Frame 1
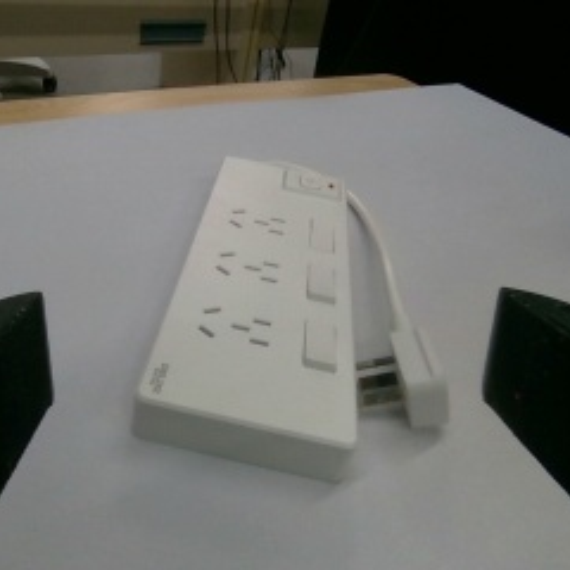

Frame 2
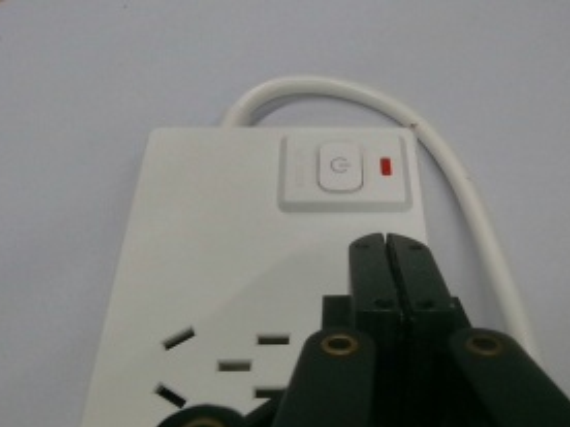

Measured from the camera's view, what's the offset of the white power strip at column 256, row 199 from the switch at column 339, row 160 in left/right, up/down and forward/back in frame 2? left by 2.4 cm; down by 1.2 cm; back by 0.5 cm
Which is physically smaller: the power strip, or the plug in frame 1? the plug
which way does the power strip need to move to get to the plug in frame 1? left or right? right
